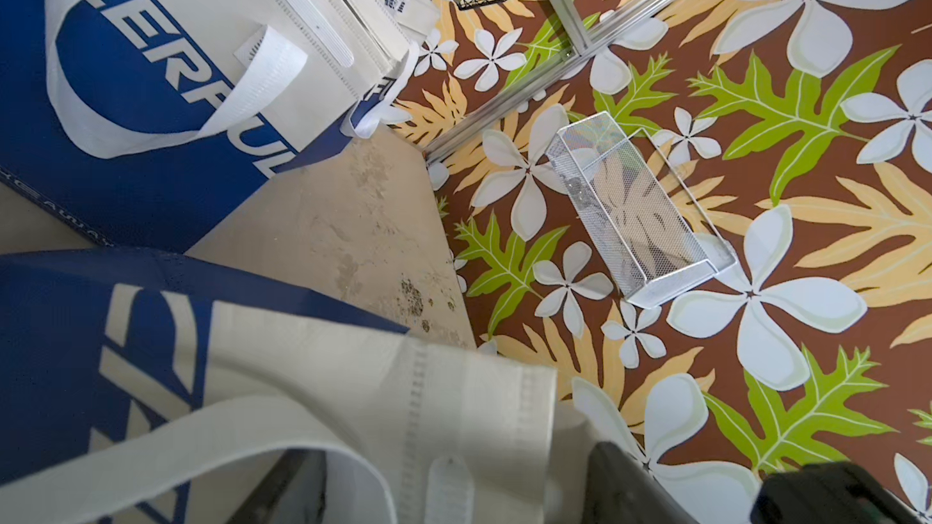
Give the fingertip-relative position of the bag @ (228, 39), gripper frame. 5.2 in to the left; 2.3 in up; 8.0 in forward
